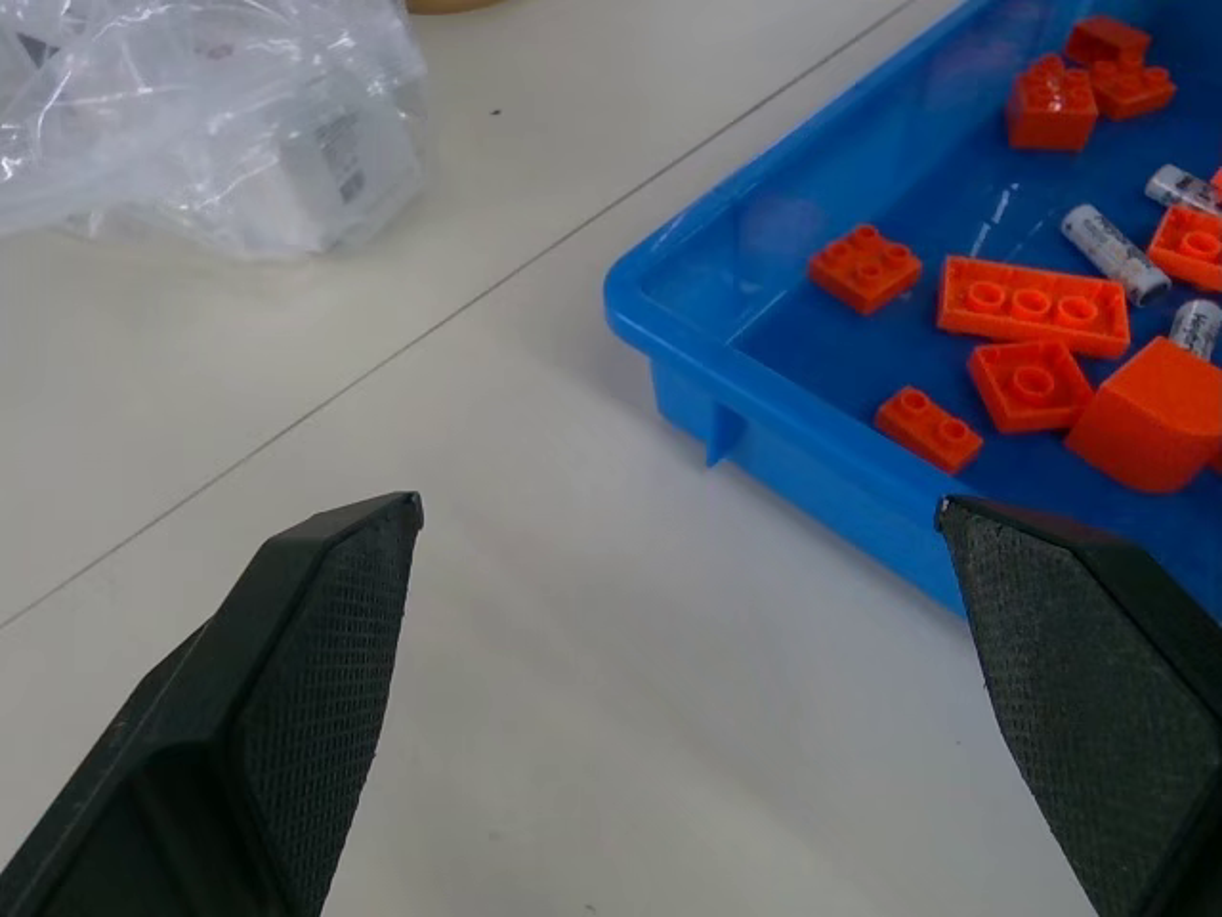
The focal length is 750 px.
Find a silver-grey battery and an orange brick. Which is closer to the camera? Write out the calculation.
Silver-grey battery: pixel (1177, 190), depth ≈ 28.6 cm
Orange brick: pixel (909, 419), depth ≈ 23.3 cm
Depths: 23.3 < 28.6
Answer: orange brick
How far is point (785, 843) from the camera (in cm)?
18.0
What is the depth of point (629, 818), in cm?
18.5
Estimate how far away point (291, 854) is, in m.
0.065
